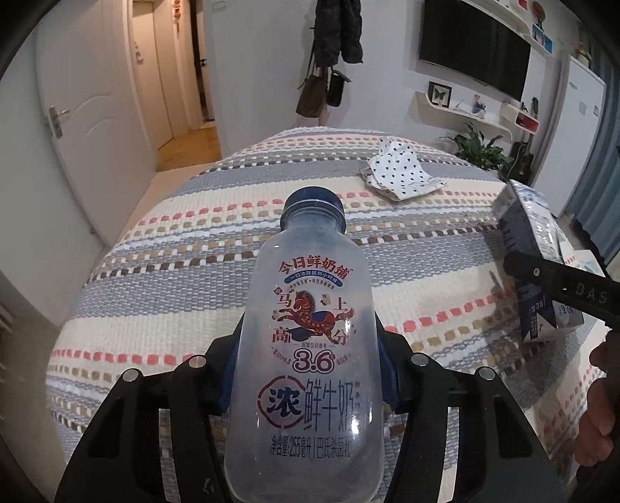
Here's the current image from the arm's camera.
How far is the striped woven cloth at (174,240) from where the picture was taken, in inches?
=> 6.7 in
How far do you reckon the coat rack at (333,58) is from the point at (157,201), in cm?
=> 150.3 cm
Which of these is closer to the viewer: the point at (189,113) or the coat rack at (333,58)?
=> the coat rack at (333,58)
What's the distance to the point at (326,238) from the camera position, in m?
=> 0.113 m
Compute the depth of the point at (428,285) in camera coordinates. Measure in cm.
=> 15.0 cm
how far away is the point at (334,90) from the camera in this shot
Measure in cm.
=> 104.6 cm
